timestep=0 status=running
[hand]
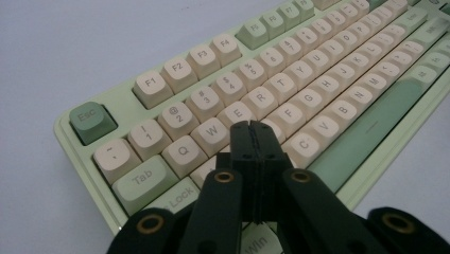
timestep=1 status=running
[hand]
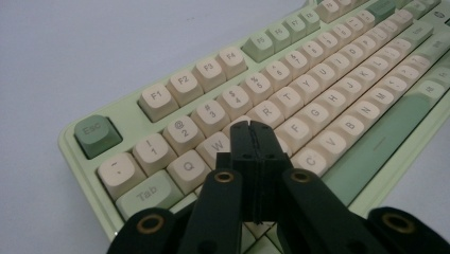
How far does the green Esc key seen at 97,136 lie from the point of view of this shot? The depth is 4.6 in.
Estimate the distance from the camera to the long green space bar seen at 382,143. Roughly 5.2 in.
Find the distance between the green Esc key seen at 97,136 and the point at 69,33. Estimated: 6.6 in.
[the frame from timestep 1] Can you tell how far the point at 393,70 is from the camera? I'd estimate 6.9 in.
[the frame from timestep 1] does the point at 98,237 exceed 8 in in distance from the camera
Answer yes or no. no
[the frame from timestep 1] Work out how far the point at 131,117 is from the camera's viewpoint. Depth: 5.3 in.
